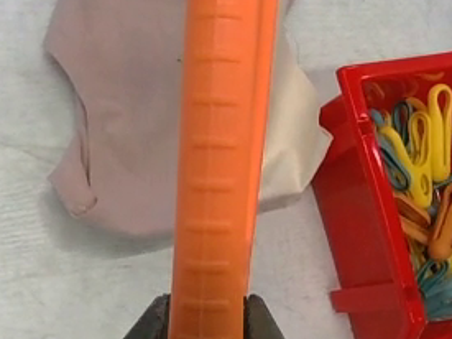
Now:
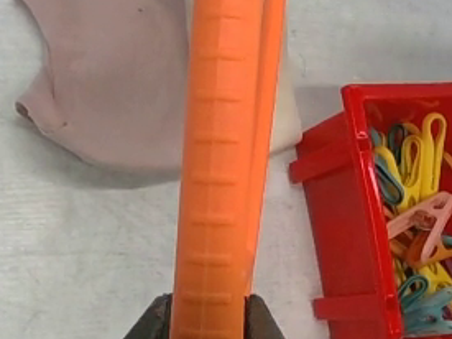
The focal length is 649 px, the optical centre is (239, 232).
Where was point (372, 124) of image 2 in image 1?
[373, 104]
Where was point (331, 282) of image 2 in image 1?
[346, 272]
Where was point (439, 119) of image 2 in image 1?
[445, 91]
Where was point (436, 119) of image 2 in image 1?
[442, 91]
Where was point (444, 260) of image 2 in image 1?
out of view
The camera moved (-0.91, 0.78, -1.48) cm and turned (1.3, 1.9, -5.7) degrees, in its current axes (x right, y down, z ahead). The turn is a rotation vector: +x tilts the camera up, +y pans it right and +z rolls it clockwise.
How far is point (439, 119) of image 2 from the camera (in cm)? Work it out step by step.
In image 1: (445, 91)
Lens distortion: small
With the camera's turn undone = (445, 91) rotated by (-1.3, -1.9, 5.7) degrees = (433, 127)
Disparity in y = 127 - 119 = 8 px, too small to triangulate
Depth ~ 41.4 cm
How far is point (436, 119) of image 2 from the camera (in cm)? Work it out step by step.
In image 1: (442, 91)
Lens distortion: small
With the camera's turn undone = (442, 91) rotated by (-1.3, -1.9, 5.7) degrees = (430, 127)
Disparity in y = 127 - 119 = 8 px, too small to triangulate
Depth ~ 41.5 cm
